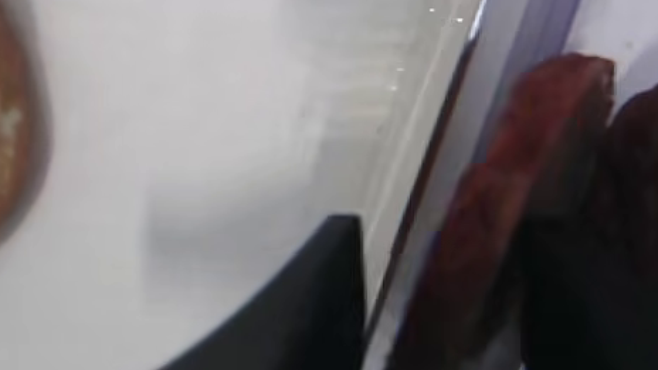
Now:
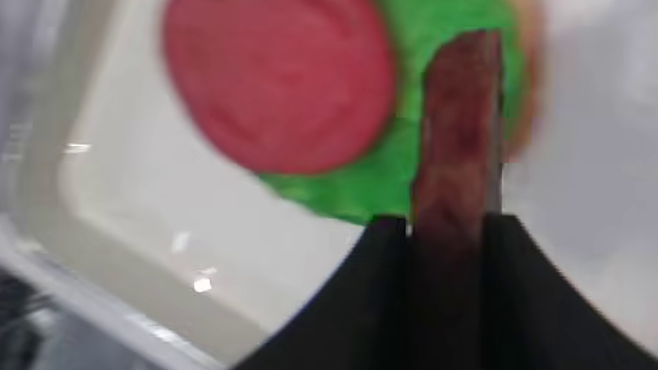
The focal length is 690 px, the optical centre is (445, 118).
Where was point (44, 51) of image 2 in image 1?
out of view
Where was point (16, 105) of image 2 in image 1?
out of view
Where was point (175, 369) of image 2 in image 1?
out of view
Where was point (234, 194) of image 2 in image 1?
out of view
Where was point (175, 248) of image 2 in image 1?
out of view
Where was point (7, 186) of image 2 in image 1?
out of view
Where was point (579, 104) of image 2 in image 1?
[103, 107]
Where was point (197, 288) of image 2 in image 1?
out of view
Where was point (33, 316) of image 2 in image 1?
out of view
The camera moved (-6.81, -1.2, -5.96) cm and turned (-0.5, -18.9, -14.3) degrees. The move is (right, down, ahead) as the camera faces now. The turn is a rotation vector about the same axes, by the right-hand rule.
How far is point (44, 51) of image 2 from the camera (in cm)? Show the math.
Match in image 1: out of view, so can't triangulate
Estimated depth ≈ 25.0 cm
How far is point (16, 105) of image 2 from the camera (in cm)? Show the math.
Match in image 1: out of view, so can't triangulate
Estimated depth ≈ 26.5 cm
